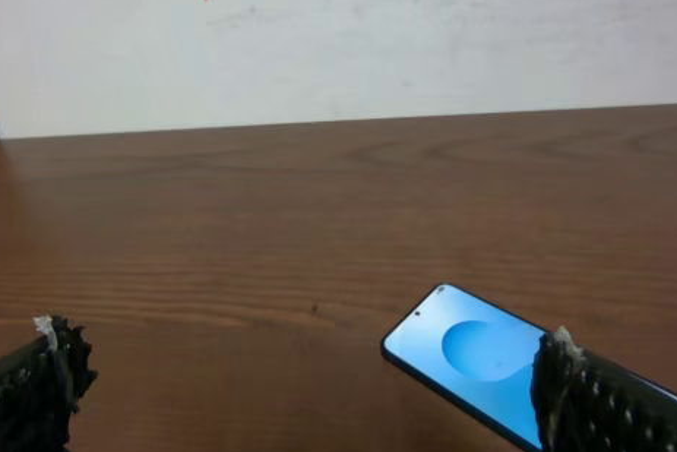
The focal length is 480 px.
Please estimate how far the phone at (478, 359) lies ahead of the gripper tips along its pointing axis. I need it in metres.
0.136 metres

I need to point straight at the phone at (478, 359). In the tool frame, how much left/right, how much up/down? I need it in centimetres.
right: 9.6 centimetres, down: 13.4 centimetres

